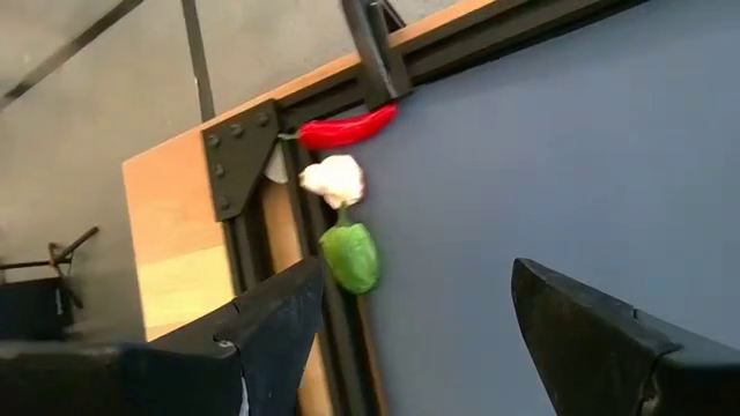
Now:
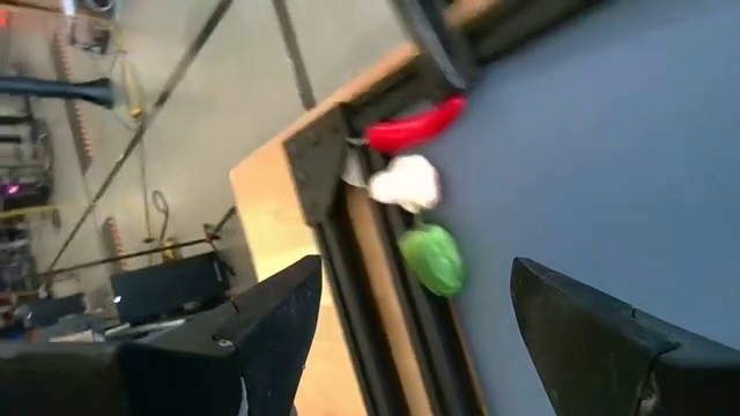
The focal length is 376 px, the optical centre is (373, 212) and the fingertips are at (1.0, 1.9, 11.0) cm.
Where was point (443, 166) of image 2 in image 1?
[370, 168]
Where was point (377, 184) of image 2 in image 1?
[310, 172]
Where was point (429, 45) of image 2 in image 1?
[371, 54]
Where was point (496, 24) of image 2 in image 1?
[434, 48]
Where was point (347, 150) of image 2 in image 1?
[275, 144]
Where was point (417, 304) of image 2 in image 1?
[330, 301]
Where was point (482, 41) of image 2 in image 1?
[418, 60]
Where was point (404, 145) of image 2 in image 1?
[336, 143]
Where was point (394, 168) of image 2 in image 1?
[325, 163]
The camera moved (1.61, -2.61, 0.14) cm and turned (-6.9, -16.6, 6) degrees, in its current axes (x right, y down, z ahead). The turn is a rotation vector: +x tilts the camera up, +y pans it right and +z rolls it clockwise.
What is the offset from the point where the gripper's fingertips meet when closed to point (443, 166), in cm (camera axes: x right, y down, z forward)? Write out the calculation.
Same point in image 1: (370, 168)
Lens distortion: small
Without the rotation = (370, 168) rotated by (6.9, 16.6, -6) degrees = (475, 113)
Parallax in y = 113 − 166 = -53 px
Pixels from centre = 113 − 212 = -99 px
Depth = (focal length × move down − pixels from centre × move ahead) / parallax = (376 × (-2.61) − (-99) × 0.14) / (-53) = (-981.36 − (-13.86)) / (-53) = -967.5 / (-53) = 18.3 cm
Right of the camera = (x − centre x) × depth / focal length = (443 − 373) × 18.3 / 376 = 3.4 cm
Down from the camera = (y − centre y) × depth / focal length = (166 − 212) × 18.3 / 376 = -2.2 cm
From the fingertips = (right, down, depth) − fingertips = (3.4, -2.2, 18.3) − (1.0, 1.9, 11.0) = (2.4, -4.1, 7.3) cm
Between the fingers? no
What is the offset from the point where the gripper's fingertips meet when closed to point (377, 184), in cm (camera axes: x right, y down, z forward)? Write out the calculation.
Same point in image 1: (310, 172)
Lens distortion: small
Without the rotation = (310, 172) rotated by (6.9, 16.6, -6) degrees = (413, 127)
Parallax in y = 127 − 184 = -57 px
Pixels from centre = 127 − 212 = -85 px
Depth = (focal length × move down − pixels from centre × move ahead) / parallax = (376 × (-2.61) − (-85) × 0.14) / (-57) = (-981.36 − (-11.9)) / (-57) = -969.46 / (-57) = 17.0 cm
Right of the camera = (x − centre x) × depth / focal length = (377 − 373) × 17.0 / 376 = 0.2 cm
Down from the camera = (y − centre y) × depth / focal length = (184 − 212) × 17.0 / 376 = -1.3 cm
From the fingertips = (right, down, depth) − fingertips = (0.2, -1.3, 17.0) − (1.0, 1.9, 11.0) = (-0.8, -3.2, 6.0) cm
Between the fingers? no
